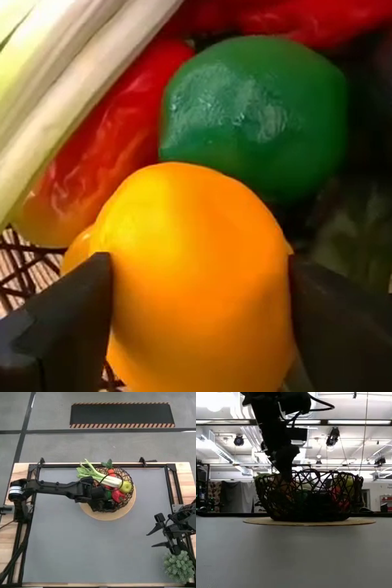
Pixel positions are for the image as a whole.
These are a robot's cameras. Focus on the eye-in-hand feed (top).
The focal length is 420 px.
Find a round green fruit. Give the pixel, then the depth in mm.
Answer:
(254, 109), 136 mm

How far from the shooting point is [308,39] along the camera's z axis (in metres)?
0.157

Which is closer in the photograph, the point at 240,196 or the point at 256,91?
the point at 240,196

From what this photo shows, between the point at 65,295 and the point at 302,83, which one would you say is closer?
the point at 65,295

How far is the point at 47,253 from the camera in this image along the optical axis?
22.1 cm

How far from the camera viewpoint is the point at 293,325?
3.98 inches

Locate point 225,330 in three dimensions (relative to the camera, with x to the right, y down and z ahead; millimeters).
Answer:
(6, 29, 91)

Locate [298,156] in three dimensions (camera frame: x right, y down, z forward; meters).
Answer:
(0.033, -0.013, 0.140)

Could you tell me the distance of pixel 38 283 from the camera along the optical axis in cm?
21.4

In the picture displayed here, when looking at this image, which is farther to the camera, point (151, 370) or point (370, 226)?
point (370, 226)

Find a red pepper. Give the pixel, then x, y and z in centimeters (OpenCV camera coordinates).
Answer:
(100, 156), at (-3.7, -1.5, 16.1)

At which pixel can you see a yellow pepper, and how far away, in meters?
[195, 284], 0.091 meters

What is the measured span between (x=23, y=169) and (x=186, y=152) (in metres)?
0.058

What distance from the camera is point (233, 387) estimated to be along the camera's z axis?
93 millimetres

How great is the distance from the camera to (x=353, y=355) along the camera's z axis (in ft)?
0.251

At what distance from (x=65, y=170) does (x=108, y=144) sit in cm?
2.1

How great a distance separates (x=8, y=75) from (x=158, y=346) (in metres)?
0.101

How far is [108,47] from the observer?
5.82 inches

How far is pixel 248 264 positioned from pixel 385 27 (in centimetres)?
10.7

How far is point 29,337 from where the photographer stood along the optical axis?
62 millimetres
